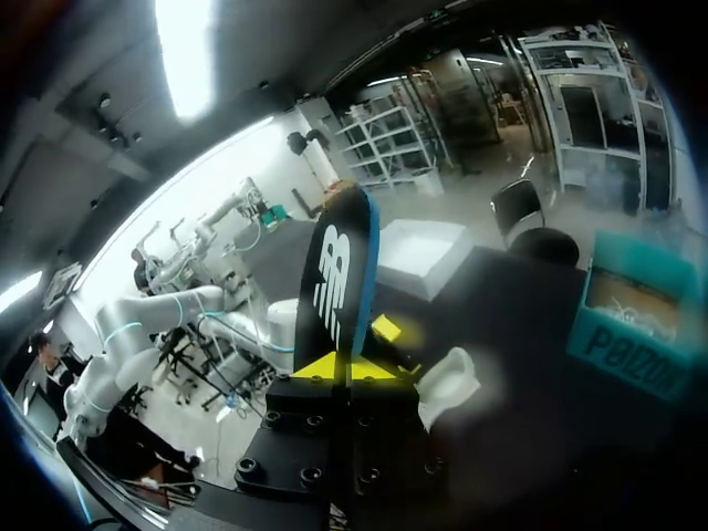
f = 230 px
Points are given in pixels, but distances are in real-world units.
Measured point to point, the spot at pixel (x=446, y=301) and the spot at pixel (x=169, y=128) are 483 cm apart.
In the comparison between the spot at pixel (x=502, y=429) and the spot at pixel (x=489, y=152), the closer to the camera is the spot at pixel (x=502, y=429).
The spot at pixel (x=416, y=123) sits 293 cm from the camera.
